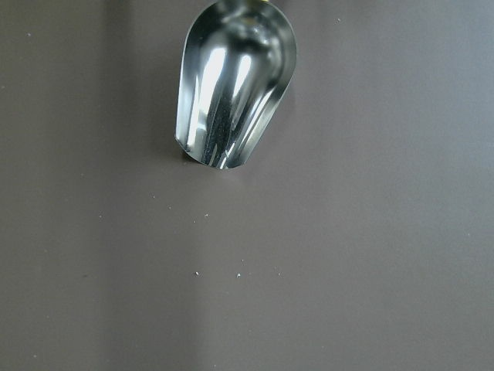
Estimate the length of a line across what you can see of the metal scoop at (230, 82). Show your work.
Actual size ≈ 9.1 cm
Edges: (181, 77), (284, 89)
Size in the image = √((284 - 181)² + (89 - 77)²) = 104 px
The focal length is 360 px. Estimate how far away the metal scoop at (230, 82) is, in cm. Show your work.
Depth = focal length · actual size / size in the image = 360 · 9.1 / 104 = 31.5 cm
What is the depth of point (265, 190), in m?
0.34
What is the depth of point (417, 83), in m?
0.34
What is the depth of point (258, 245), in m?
0.34
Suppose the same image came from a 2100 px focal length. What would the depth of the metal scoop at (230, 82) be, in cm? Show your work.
Depth = focal length · actual size / size in the image = 2100 · 9.1 / 104 = 183.8 cm
